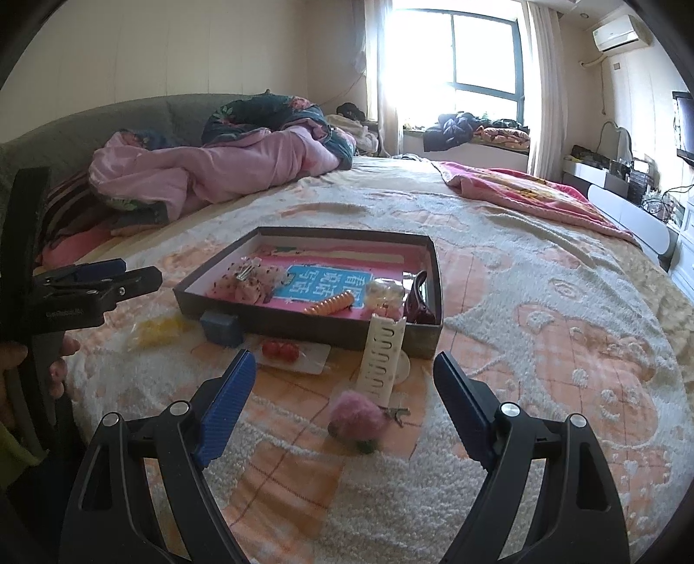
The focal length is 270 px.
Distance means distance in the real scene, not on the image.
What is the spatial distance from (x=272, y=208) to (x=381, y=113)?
2201mm

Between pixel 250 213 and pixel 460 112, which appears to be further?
pixel 460 112

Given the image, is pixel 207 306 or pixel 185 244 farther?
pixel 185 244

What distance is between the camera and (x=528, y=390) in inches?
7.21

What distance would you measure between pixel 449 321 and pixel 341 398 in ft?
0.555

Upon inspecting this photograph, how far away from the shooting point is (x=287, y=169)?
897mm

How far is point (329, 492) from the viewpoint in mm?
131

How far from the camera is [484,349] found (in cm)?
23.8

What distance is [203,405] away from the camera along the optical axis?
0.074m

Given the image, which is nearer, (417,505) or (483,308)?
(417,505)

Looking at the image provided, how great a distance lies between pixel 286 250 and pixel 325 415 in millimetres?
316

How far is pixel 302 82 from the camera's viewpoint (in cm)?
232.0

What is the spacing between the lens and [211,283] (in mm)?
345

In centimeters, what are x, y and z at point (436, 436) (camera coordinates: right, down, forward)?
(6.5, 10.8, 15.9)

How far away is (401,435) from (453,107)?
3515 millimetres

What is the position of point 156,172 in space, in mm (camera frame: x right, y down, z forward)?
(-598, -359, 640)

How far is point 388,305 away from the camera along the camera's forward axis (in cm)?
27.2
